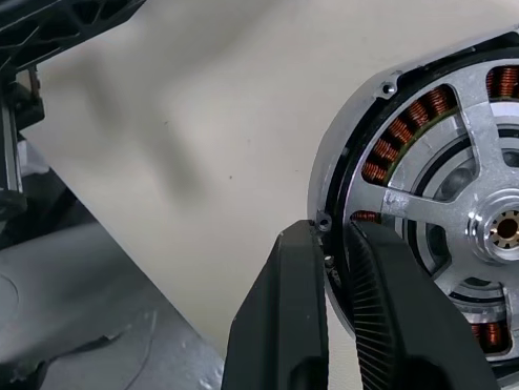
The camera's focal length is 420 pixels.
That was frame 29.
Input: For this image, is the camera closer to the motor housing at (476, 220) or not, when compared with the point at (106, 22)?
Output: Yes.
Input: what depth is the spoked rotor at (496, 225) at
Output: From the viewpoint of this photo, the spoked rotor at (496, 225) is 88 mm away.
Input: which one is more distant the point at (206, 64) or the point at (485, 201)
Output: Checking the point at (206, 64) against the point at (485, 201), the farther from the camera turns out to be the point at (206, 64).
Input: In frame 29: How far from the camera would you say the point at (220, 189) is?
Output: In camera coordinates, the point at (220, 189) has a depth of 181 mm.
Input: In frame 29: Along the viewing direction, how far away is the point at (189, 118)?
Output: The distance from the camera to the point at (189, 118) is 187 mm.
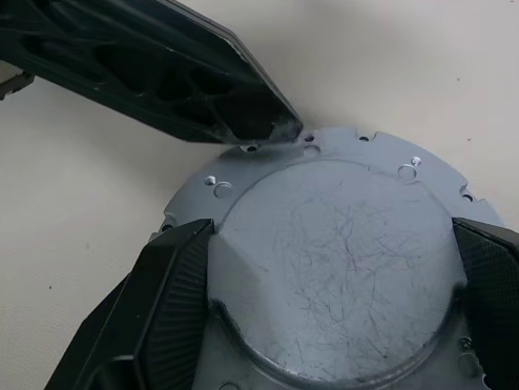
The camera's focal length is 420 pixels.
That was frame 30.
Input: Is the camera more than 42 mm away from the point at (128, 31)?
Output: Yes.
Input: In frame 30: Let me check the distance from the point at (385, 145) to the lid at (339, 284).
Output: The actual distance between the point at (385, 145) and the lid at (339, 284) is close to 43 mm.
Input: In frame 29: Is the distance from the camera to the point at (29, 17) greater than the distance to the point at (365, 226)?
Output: Yes.
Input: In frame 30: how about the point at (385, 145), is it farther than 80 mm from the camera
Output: Yes.
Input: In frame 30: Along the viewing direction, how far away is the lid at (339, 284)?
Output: The lid at (339, 284) lies at roughly 90 mm from the camera.
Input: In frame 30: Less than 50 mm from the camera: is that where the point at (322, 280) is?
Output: No.
